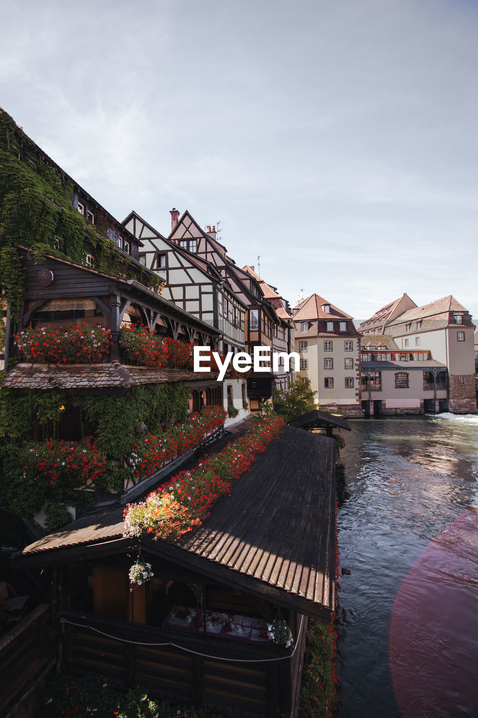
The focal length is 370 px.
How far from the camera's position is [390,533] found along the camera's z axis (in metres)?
15.1

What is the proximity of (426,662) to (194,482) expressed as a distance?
269 inches

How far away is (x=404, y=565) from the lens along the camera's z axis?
12.9 meters

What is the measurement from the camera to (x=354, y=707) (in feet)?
24.8

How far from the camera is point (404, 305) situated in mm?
63125

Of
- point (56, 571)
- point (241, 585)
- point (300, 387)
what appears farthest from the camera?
point (300, 387)

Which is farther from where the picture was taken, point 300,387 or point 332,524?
point 300,387

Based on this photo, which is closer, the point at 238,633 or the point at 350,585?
the point at 238,633

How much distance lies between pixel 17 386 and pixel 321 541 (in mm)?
7581

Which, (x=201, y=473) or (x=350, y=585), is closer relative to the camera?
(x=201, y=473)

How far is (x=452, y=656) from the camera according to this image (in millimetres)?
8781

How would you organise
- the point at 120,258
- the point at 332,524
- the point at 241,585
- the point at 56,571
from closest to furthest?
the point at 241,585 < the point at 56,571 < the point at 332,524 < the point at 120,258

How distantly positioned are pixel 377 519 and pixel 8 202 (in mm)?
18121

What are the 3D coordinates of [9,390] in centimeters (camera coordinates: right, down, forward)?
(-560, 76, 903)

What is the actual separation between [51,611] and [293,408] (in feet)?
81.4

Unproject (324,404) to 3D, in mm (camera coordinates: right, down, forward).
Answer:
(10663, 5611, 46000)

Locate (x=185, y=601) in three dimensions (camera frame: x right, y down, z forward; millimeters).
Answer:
(-1137, 5176, 7898)

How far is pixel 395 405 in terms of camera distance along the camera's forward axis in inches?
1836

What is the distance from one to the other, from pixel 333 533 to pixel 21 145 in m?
13.6

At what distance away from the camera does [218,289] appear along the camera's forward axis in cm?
1992

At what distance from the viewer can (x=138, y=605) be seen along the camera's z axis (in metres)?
6.92

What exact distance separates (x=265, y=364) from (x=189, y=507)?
21424mm

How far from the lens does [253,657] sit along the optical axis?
5898mm
